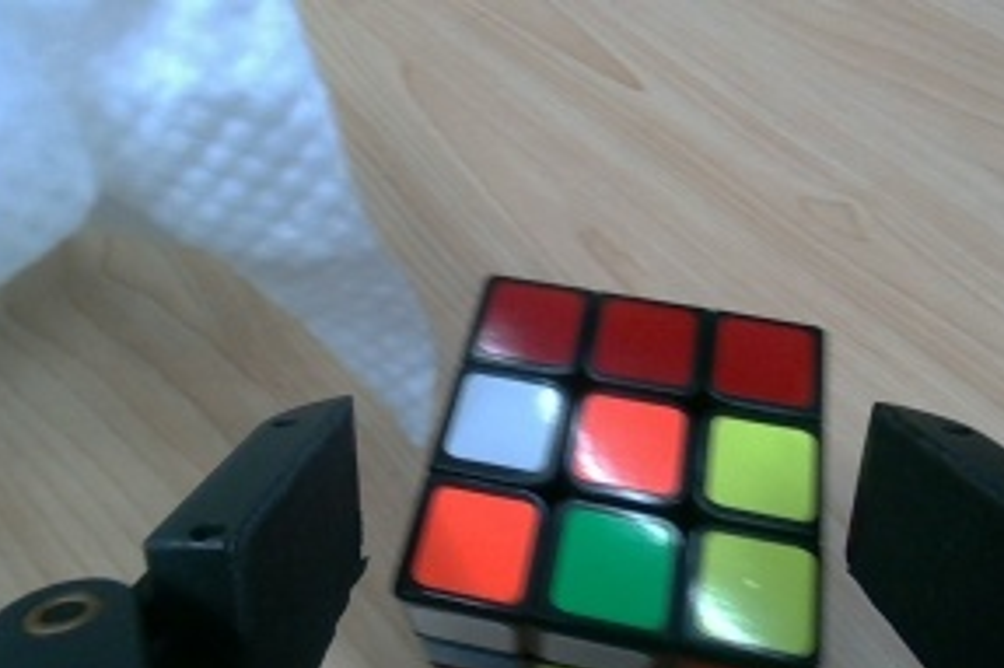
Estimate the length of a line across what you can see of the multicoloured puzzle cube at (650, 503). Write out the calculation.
Physical size ≈ 5.2 cm
Edges: (433, 468), (819, 531)
Apparent size = sqrt((819 - 433)^2 + (531 - 468)^2) = 391 px
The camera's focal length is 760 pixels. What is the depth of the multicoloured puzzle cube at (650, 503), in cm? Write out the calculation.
Depth = focal length * physical size / apparent size = 760 * 5.2 / 391 = 10.1 cm
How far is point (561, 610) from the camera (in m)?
0.097
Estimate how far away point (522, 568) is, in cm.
10.0
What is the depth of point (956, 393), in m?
0.178
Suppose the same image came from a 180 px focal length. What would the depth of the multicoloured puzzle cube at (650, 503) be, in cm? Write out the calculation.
Depth = focal length * physical size / apparent size = 180 * 5.2 / 391 = 2.4 cm
